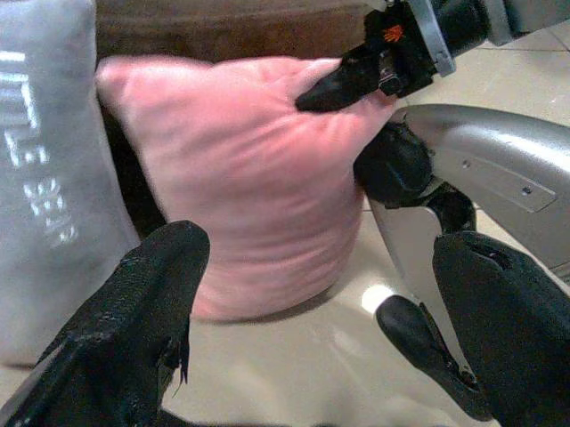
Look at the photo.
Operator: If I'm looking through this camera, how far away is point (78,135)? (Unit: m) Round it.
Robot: ~0.28 m
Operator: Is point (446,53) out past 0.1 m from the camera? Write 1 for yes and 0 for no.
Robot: 1
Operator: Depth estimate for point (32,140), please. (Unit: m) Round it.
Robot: ~0.26 m
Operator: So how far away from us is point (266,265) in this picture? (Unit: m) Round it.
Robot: ~0.44 m
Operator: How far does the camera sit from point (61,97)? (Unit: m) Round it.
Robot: ~0.26 m
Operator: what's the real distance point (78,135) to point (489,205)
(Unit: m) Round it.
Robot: ~0.34 m
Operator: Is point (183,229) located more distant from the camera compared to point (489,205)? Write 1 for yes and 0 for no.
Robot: 0
